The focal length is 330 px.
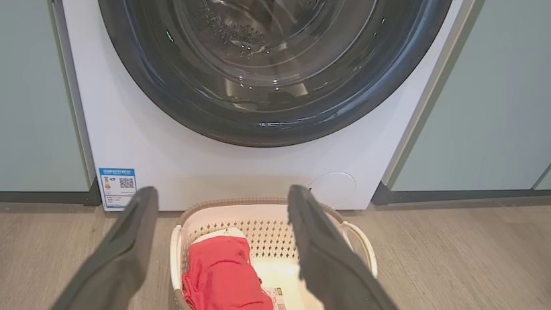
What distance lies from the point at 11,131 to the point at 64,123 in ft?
0.316

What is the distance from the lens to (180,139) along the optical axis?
59.1 cm

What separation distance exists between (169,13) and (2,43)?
0.254 m

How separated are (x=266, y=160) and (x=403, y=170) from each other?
31.0cm

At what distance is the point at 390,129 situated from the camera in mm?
671

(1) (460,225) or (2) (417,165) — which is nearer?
(2) (417,165)

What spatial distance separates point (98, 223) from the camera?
0.677 metres

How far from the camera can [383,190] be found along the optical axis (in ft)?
2.761

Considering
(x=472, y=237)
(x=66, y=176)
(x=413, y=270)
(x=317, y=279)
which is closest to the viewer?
(x=317, y=279)

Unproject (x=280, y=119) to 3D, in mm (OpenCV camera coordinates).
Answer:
(8, -58, 561)

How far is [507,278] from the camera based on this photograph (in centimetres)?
75.3

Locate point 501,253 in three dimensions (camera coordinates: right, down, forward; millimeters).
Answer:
(519, 230, 816)

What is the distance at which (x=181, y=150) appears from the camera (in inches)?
23.91

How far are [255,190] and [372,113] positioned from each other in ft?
0.904

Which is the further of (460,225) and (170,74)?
(460,225)

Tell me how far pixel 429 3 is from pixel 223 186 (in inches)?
18.54

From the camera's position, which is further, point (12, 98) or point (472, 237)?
point (472, 237)

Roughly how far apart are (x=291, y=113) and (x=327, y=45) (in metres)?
0.125

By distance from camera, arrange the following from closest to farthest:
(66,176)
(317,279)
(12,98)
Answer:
1. (317,279)
2. (12,98)
3. (66,176)

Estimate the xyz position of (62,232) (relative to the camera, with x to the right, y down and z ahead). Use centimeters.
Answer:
(-44.8, 16.5, 64.4)

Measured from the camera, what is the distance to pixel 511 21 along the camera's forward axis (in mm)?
584

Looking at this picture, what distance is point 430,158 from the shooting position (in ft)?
2.471

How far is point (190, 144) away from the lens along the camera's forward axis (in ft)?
1.980
